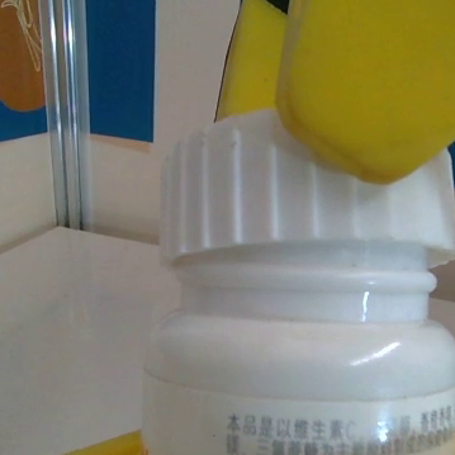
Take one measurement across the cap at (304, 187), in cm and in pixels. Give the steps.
Physical span ≈ 3.7 cm
Edge pixels: (163, 186), (453, 189)
Span in pixels = √((453 − 163)² + (189 − 186)²) = 290 px
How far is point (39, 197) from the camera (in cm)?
68.7
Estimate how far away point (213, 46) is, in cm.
63.1
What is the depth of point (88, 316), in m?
0.494
